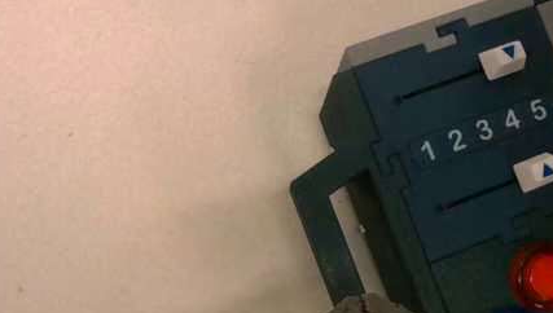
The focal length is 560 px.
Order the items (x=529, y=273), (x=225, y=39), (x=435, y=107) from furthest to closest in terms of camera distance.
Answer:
(x=225, y=39)
(x=435, y=107)
(x=529, y=273)

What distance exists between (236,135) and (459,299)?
0.558ft

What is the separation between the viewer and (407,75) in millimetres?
272

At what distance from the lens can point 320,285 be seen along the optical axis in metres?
0.339

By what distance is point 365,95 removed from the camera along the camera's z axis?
10.64 inches

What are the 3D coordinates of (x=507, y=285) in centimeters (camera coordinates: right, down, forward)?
(11.0, 6.1, 25.5)

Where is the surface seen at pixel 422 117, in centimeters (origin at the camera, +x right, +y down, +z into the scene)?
(7.1, -1.9, 26.9)

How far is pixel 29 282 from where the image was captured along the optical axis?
33.7 centimetres

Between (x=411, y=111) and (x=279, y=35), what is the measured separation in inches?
5.07

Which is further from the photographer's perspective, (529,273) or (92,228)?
(92,228)

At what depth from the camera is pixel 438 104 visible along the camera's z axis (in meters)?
0.270

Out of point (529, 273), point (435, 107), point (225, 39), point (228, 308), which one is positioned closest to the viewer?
point (529, 273)

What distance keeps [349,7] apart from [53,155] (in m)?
0.206

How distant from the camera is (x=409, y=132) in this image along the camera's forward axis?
0.267m

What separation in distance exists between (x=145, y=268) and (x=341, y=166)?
0.147 metres

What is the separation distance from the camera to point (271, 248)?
0.343 metres

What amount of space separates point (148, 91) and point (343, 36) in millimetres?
128

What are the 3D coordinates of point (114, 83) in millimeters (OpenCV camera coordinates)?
(-98, -44, 360)

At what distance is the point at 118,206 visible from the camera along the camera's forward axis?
346mm

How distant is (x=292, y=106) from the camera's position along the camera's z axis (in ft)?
1.179

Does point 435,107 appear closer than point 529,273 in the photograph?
No

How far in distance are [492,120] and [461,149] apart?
22 millimetres

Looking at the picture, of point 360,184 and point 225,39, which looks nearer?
point 360,184
